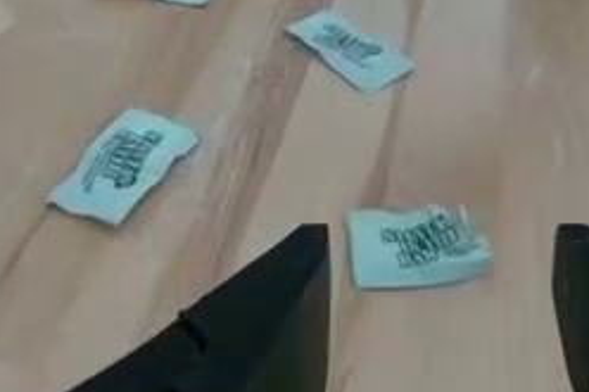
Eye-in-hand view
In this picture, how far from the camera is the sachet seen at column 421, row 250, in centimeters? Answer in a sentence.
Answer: Looking through the camera, the sachet seen at column 421, row 250 is about 28.7cm away.
